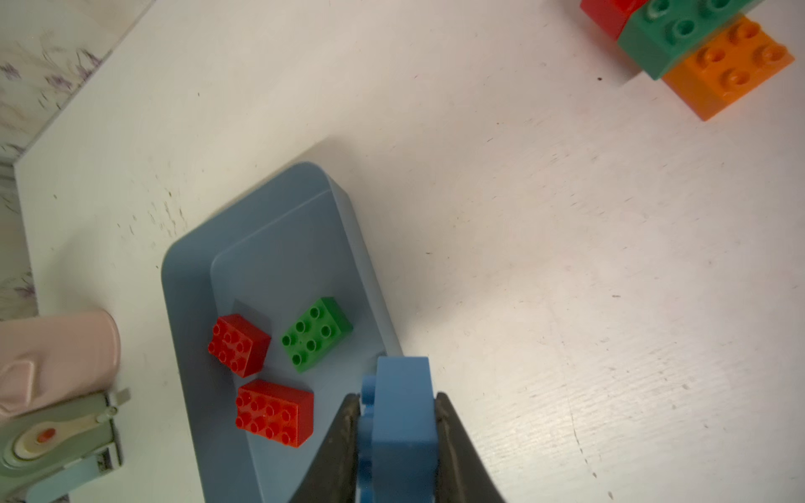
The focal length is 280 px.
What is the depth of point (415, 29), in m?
0.23
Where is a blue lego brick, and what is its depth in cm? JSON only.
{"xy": [401, 418], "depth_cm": 7.8}
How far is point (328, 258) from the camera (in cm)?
24.4
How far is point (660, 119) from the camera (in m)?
0.17
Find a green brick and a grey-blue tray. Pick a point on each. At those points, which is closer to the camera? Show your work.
Green brick: pixel (315, 334), depth ≈ 21.8 cm
Grey-blue tray: pixel (187, 283), depth ≈ 26.8 cm
Comparison: 21.8 < 26.8
Answer: green brick
